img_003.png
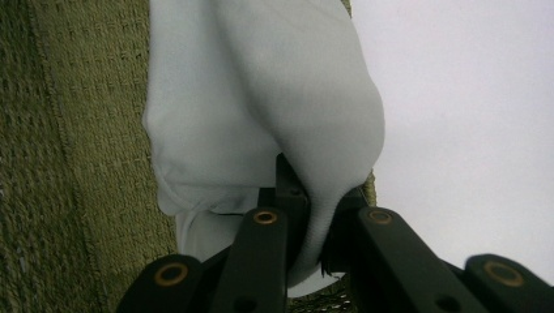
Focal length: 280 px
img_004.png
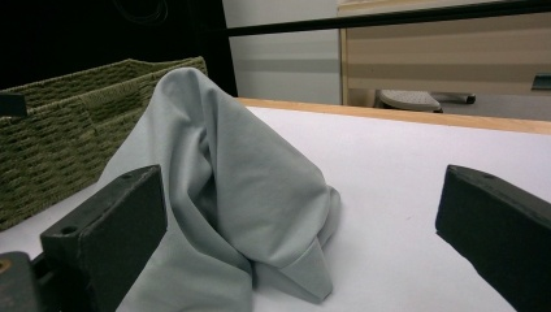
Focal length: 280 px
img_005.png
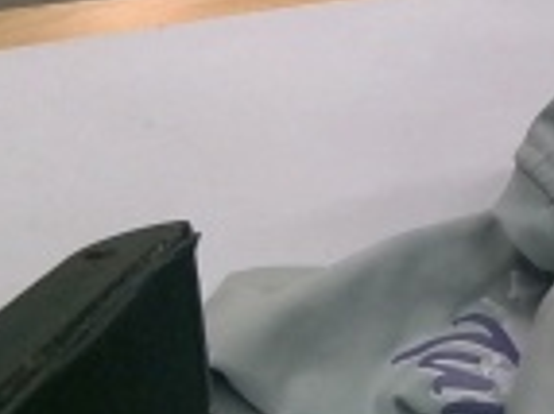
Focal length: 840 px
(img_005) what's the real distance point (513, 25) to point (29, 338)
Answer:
about 51 cm
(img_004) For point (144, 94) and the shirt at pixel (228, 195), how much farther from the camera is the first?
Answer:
about 24 cm
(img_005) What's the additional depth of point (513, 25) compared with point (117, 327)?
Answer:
about 45 cm
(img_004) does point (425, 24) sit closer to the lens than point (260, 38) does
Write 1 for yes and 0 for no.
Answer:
1
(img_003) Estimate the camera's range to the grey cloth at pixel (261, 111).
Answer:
about 11 cm
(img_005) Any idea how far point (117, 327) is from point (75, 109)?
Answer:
about 35 cm
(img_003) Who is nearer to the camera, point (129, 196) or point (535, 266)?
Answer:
point (129, 196)
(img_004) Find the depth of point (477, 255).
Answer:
about 7 cm
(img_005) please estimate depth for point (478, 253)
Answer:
about 28 cm
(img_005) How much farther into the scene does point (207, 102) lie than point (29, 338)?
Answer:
about 36 cm
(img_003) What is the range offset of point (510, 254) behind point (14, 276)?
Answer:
about 14 cm
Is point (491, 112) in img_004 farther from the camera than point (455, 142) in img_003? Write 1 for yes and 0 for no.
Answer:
1
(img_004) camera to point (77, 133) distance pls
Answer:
about 38 cm
